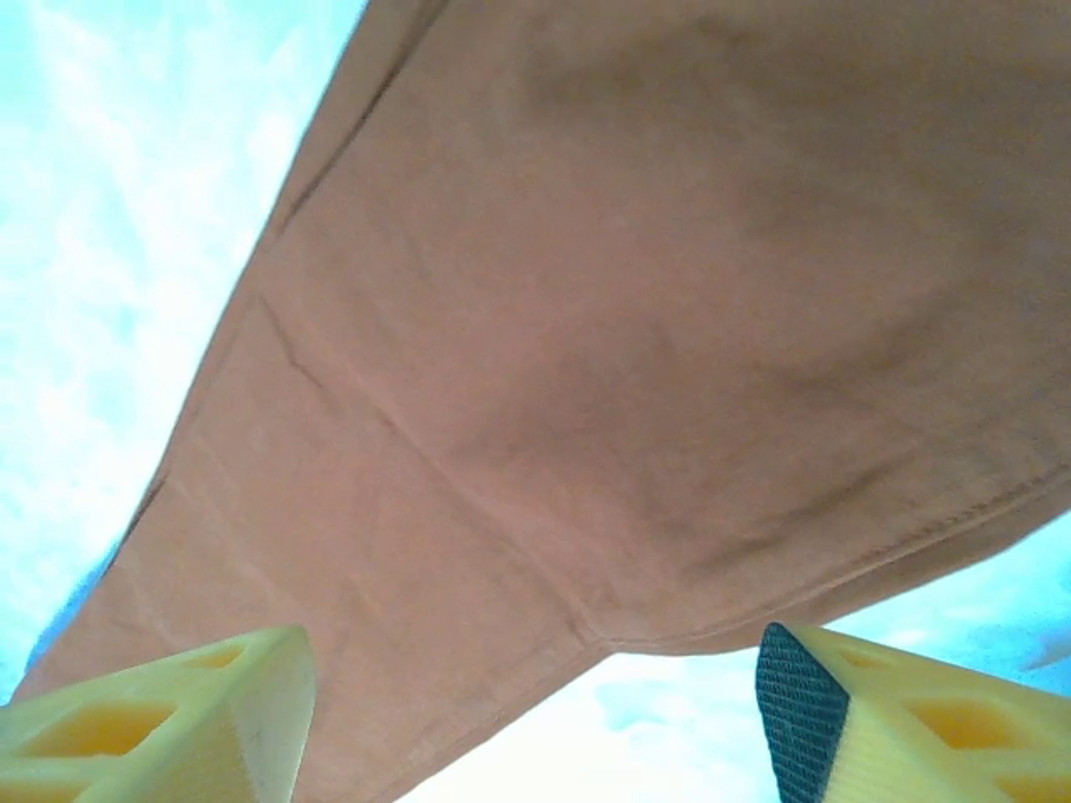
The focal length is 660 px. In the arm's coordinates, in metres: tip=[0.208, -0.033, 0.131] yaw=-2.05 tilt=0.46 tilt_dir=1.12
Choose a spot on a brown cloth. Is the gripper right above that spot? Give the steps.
Brown cloth: pixel (645, 333)
Spot straight below the gripper: (722, 359)
Gap right in the image ≈ -0.024 m
Gap up in the image ≈ 0.005 m
Image right, in the arm's axes = (cos(yaw), sin(yaw)) = (cos(-2.05), sin(-2.05)) = (-0.461, -0.887)
Image up, in the arm's axes = (-sin(yaw), cos(yaw)) = (0.887, -0.461)
Move = gap right * image right + gap up * image up = -0.024 * (-0.461, -0.887) + 0.005 * (0.887, -0.461) = (0.015, 0.019) m
Target = tip + move = (0.208, -0.033) + (0.015, 0.019) = (0.223, -0.014) m
Length of the move = sqrt(0.015^2 + 0.019^2) = 0.024 m
Lined up (within 0.02 m)? 0.024 >= 0.02, so no
